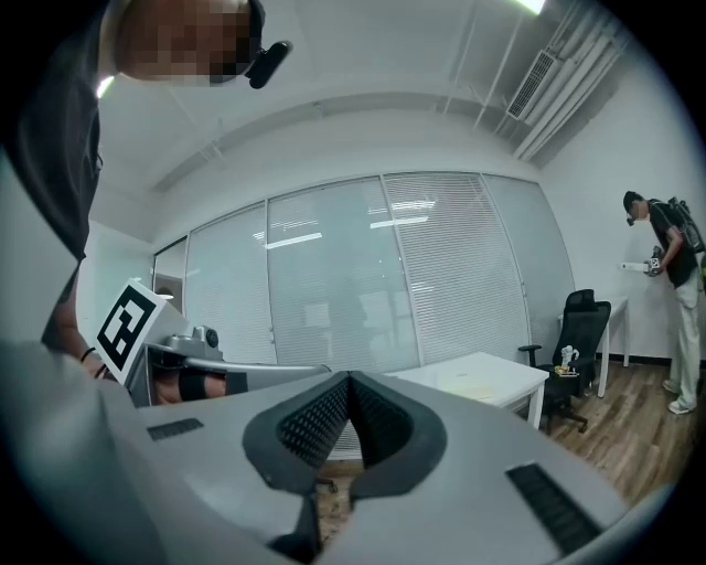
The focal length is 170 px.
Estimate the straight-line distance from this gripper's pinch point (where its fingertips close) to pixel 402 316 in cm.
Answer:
110.1

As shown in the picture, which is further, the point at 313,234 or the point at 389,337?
the point at 313,234

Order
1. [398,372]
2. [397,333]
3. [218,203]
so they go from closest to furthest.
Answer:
[398,372], [397,333], [218,203]

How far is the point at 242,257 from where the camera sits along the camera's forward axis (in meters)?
1.27

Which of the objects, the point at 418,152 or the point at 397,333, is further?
the point at 418,152

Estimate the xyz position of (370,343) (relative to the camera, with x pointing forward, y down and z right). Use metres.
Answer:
(1.118, 0.407, 0.114)

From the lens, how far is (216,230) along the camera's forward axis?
133.8 cm

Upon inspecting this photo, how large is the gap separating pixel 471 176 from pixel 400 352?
181.0 centimetres

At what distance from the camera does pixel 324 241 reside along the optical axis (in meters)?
1.25

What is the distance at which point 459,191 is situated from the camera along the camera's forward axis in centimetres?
127.8

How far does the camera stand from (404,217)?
4.124 feet

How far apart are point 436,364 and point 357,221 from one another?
1.20 meters

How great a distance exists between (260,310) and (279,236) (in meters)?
0.61

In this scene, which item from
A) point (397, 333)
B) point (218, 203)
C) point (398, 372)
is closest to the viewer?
point (398, 372)

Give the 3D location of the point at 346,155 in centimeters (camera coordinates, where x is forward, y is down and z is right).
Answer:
(137.0, -125.8, -6.5)

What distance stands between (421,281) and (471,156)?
1589 millimetres

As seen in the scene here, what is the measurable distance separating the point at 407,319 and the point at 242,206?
1.76 metres

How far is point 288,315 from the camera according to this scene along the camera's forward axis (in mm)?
1171

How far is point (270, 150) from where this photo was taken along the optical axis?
1456mm

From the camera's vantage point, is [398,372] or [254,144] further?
[254,144]

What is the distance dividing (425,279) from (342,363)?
0.85 meters

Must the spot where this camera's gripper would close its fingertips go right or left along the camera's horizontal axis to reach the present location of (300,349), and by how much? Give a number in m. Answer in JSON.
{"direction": "left", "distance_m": 0.376}

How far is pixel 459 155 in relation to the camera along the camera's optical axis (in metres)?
1.32

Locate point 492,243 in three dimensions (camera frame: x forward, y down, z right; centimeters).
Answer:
(118.4, -36.5, 120.9)

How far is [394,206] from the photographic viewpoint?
1.27 m

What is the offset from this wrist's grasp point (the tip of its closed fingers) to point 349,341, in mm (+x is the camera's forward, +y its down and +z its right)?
(1019, 340, -25)

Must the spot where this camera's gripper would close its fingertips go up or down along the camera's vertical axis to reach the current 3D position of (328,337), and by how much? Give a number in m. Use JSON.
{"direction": "down", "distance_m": 0.313}
